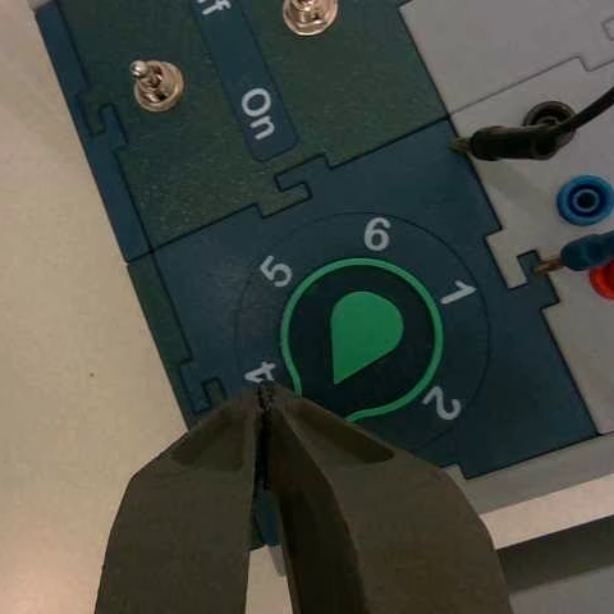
**how far away is the knob from the camera in this shot
Measure in cm. A rough figure will do. Answer in a sentence.**
Measured from the camera, the knob is 14 cm away.

**I'm about to grab the knob. How wide is it? Measure in cm. A rough figure will do. Answer in a sentence.**
The width of the knob is 4 cm.

